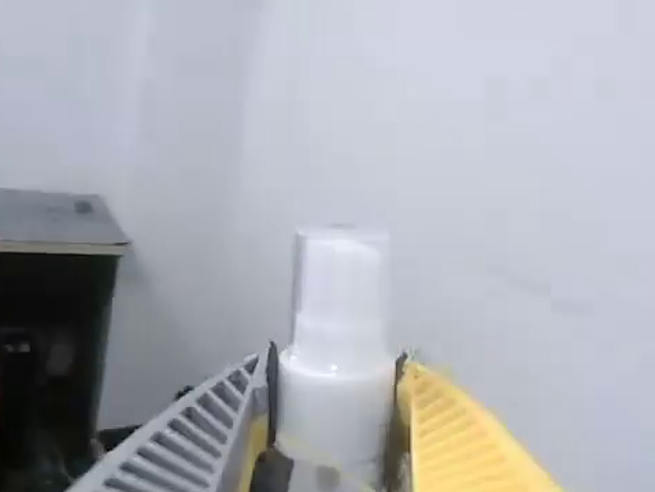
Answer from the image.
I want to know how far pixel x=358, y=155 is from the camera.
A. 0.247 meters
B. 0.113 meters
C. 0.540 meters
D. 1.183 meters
D

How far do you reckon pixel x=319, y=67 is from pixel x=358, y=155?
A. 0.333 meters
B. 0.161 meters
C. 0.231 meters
C

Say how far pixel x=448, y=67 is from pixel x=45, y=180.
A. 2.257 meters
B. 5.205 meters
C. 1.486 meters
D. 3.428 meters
C

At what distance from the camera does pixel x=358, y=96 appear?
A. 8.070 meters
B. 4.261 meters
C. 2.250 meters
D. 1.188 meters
D

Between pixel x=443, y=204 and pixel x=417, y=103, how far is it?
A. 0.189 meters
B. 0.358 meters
A

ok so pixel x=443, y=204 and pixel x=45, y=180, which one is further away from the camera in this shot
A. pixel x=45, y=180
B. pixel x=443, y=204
A

